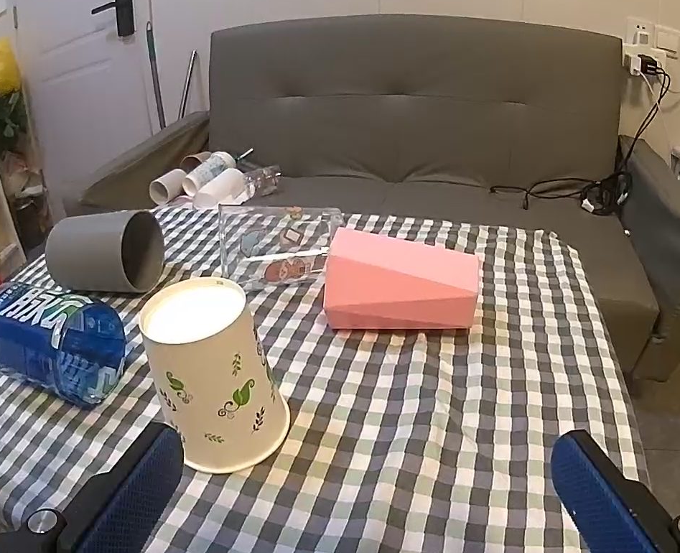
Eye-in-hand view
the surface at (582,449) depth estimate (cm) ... 8
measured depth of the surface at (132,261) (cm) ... 38
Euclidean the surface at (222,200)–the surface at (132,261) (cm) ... 70
